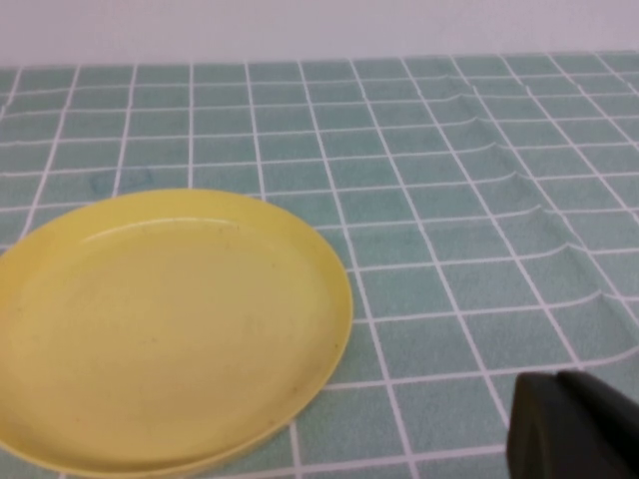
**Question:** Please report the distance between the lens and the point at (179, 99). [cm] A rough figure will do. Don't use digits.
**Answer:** forty-six centimetres

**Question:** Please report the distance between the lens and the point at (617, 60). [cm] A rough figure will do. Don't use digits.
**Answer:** fifty-five centimetres

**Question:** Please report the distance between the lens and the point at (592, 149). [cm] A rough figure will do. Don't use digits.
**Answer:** forty-four centimetres

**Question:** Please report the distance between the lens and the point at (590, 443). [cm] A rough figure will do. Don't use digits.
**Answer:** nine centimetres

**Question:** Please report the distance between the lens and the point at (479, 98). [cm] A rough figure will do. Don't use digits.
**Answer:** forty-nine centimetres

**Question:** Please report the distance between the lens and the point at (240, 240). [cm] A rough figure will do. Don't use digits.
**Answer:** thirty-five centimetres

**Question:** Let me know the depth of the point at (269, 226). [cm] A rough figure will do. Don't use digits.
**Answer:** thirty-five centimetres

